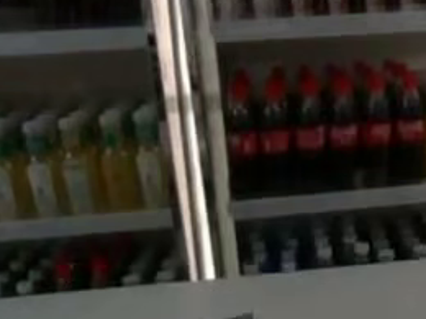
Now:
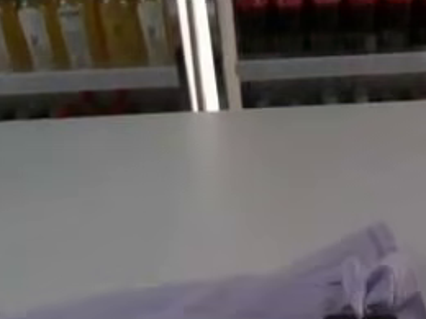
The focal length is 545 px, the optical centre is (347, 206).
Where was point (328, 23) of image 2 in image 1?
[313, 165]
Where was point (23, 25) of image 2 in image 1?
[31, 178]
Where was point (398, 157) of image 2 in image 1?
out of view
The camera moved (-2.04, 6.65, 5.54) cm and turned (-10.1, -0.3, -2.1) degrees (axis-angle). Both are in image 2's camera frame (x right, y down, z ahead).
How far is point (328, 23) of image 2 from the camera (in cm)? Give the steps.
Match in image 1: (313, 165)
Lens distortion: small
Without the rotation = (313, 165) rotated by (10.1, 0.3, 2.1) degrees = (318, 65)
Parallax in y = 65 − 23 = 42 px
Pixels from centre = 65 − 206 = -141 px
Depth = (focal length × move down − pixels from centre × move ahead) ÷ parallax = (545 × 6.65 − (-141) × 5.54) ÷ 42 = (3624.25 − (-781.14)) ÷ 42 = 4405.39 ÷ 42 = 104.9 cm
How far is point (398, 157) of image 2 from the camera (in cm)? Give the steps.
Match in image 1: out of view, so can't triangulate
Depth ≈ 45.0 cm
